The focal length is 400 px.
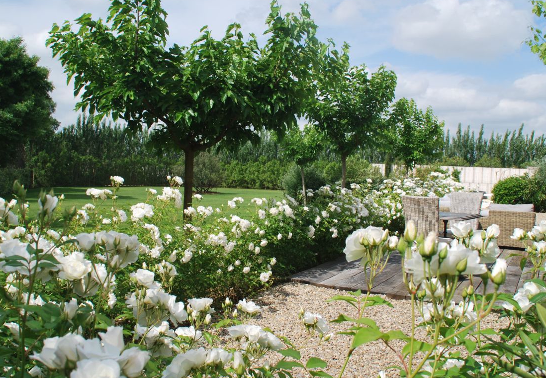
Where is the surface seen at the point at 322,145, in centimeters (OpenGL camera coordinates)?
(131, 115, -1067)

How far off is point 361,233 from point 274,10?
10.5 feet

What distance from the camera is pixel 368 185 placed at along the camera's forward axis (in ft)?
27.3

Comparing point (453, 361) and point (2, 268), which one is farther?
point (453, 361)

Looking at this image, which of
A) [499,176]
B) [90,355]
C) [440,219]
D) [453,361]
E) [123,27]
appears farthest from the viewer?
[499,176]

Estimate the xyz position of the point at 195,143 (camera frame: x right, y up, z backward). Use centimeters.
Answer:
(-79, 46, -410)

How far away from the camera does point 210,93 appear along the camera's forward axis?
11.6 feet

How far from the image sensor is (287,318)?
3.30 meters

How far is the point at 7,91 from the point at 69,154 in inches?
147

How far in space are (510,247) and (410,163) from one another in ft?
26.1

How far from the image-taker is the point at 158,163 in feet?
69.6

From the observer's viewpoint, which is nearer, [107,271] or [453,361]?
[107,271]

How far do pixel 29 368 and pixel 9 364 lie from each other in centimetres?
87

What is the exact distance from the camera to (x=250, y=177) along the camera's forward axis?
22022 mm

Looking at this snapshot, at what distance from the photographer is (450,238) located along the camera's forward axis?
22.2 ft

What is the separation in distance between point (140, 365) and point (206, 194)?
17.0 m

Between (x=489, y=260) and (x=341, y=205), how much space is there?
467 centimetres

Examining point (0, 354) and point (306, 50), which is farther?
point (306, 50)

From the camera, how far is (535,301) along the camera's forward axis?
0.98m

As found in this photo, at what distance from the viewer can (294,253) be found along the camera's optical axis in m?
4.61

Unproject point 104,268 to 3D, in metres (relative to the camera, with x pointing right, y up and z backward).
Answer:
(-0.43, -0.21, -1.04)

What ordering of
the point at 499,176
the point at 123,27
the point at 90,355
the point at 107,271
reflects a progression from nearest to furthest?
the point at 90,355
the point at 107,271
the point at 123,27
the point at 499,176

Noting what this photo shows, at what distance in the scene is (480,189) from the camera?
57.0 feet
